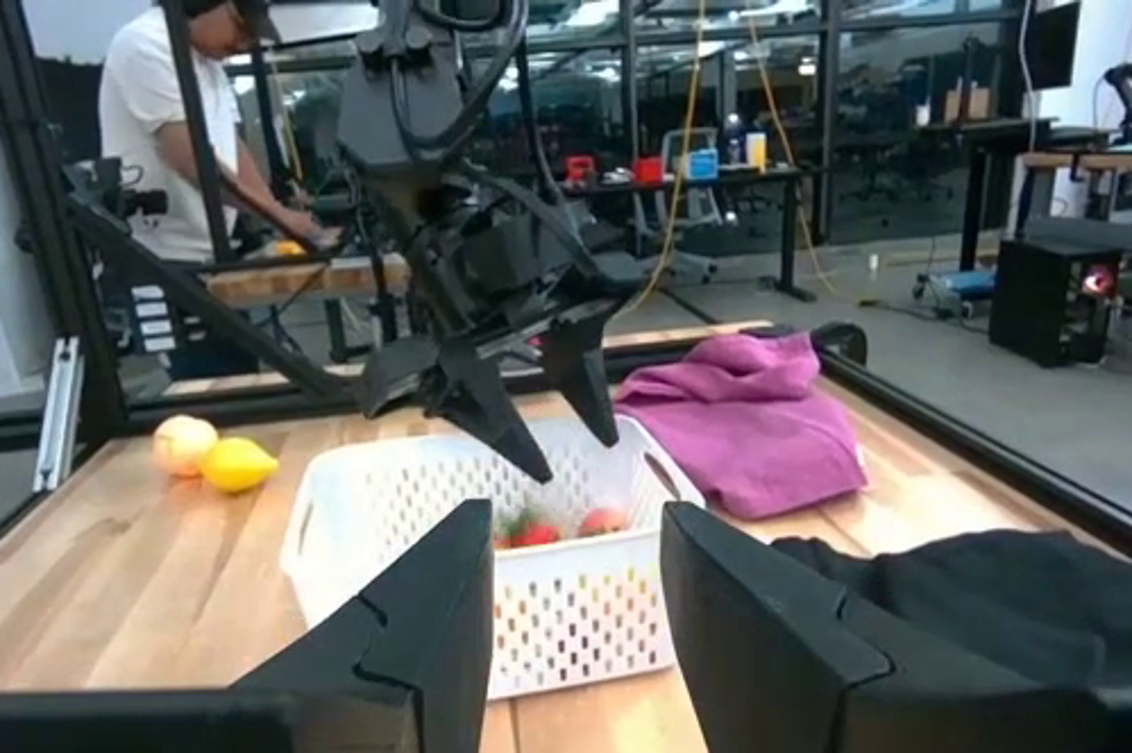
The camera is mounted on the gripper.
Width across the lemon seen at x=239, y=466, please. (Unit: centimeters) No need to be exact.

around 5 cm

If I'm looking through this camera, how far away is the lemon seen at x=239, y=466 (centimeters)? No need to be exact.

around 59 cm

